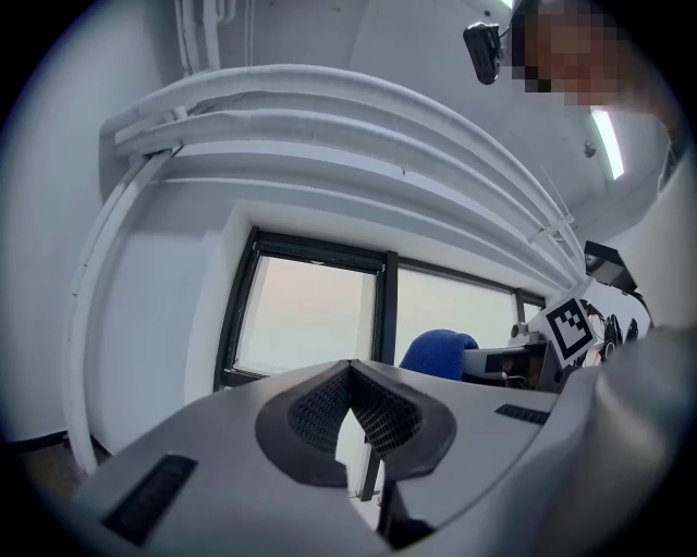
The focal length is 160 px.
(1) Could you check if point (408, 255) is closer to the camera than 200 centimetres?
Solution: yes
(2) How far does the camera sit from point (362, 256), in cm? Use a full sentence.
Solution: The depth of point (362, 256) is 109 centimetres.
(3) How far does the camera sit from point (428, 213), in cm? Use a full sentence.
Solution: From the lens, point (428, 213) is about 93 centimetres away.
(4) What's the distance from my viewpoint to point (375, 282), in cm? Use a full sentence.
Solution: Along the camera's viewing axis, point (375, 282) is 114 centimetres out.
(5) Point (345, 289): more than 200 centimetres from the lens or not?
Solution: no
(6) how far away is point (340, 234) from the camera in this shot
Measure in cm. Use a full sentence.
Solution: The depth of point (340, 234) is 99 centimetres.
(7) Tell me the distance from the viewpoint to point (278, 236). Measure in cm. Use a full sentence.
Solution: Relative to the camera, point (278, 236) sits at a depth of 102 centimetres.
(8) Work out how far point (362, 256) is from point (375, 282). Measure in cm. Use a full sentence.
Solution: The Euclidean distance from point (362, 256) to point (375, 282) measures 21 centimetres.
